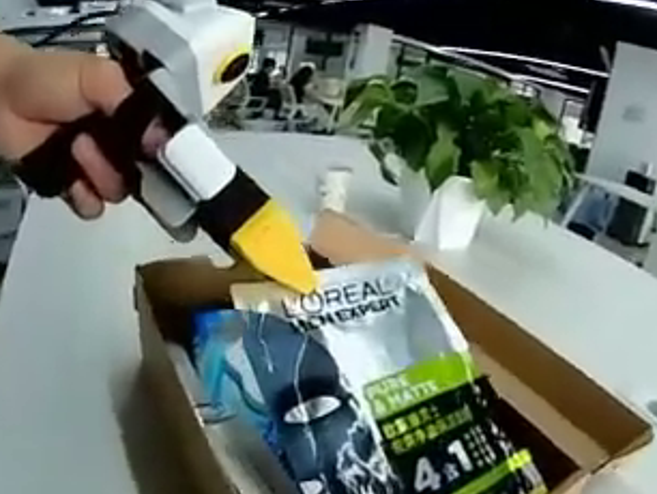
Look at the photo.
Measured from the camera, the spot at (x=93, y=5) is 2670 mm away.
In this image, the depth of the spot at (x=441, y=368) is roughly 213 mm.
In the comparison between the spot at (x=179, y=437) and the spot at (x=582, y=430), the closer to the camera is the spot at (x=179, y=437).
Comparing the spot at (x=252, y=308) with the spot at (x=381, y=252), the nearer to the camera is the spot at (x=252, y=308).
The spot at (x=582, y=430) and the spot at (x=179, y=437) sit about 313 mm from each other.
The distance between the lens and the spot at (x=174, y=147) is 184 mm.
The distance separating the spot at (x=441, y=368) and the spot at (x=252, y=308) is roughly 96 mm.
